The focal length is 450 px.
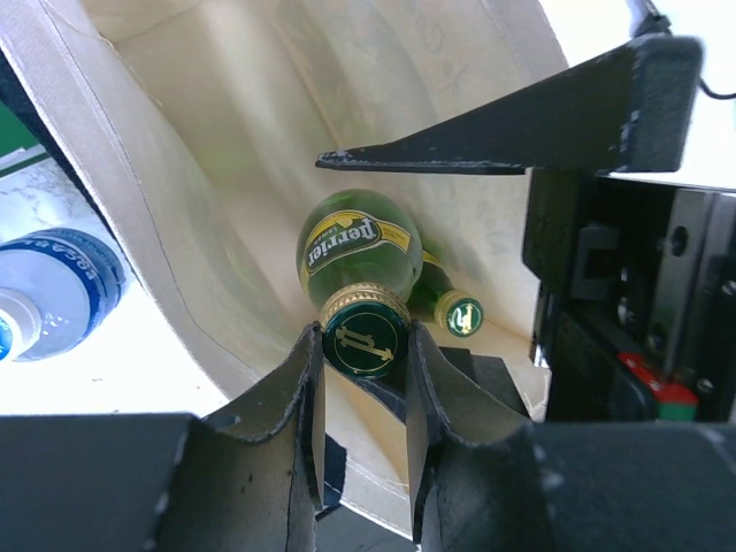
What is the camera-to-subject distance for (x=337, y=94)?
352mm

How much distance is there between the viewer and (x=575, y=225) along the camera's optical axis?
5.00 inches

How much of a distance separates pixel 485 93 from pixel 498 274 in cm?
10.9

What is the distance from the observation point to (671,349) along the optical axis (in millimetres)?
92

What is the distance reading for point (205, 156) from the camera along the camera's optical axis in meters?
0.371

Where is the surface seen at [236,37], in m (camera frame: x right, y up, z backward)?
(-0.112, 0.194, -0.360)

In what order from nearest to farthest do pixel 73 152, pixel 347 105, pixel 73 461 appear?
pixel 73 461
pixel 73 152
pixel 347 105

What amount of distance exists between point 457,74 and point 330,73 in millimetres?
145

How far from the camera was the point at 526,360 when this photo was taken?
10.79 inches

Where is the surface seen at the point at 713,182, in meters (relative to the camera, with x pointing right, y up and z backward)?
(0.431, 0.121, -0.566)

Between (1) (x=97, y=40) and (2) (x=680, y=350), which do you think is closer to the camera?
(2) (x=680, y=350)

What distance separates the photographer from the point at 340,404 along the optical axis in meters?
0.254

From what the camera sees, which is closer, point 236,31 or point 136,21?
point 136,21

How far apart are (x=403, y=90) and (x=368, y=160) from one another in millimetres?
149

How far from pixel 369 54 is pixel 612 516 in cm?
29.3

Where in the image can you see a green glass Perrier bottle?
(352, 246)

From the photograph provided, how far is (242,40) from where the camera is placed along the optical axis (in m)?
0.362

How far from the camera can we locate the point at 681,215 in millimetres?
90
